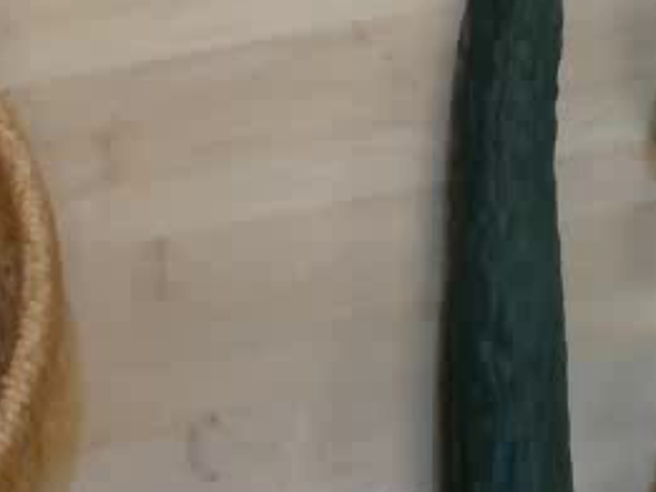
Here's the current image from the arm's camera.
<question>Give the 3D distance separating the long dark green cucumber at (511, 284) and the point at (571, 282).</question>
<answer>The actual distance between the long dark green cucumber at (511, 284) and the point at (571, 282) is close to 49 millimetres.</answer>
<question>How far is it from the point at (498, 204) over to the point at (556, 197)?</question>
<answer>The distance of the point at (498, 204) from the point at (556, 197) is about 52 millimetres.</answer>
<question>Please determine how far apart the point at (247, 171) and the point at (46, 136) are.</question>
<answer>From the point at (247, 171) to the point at (46, 136) it is 75 millimetres.</answer>
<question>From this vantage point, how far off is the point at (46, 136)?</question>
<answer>From the lens, the point at (46, 136) is about 548 millimetres away.</answer>
